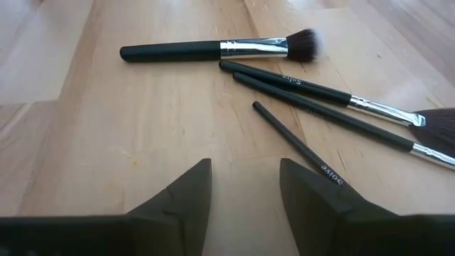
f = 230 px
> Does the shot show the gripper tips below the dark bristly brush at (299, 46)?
yes
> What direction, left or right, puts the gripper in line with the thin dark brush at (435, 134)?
right
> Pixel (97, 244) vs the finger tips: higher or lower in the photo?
lower
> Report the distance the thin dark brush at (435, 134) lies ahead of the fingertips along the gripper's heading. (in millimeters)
17
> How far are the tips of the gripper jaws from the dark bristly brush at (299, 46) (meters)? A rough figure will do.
0.09
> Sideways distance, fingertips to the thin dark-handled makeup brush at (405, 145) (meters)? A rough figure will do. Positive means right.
0.08
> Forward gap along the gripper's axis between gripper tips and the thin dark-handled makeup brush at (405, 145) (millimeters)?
11
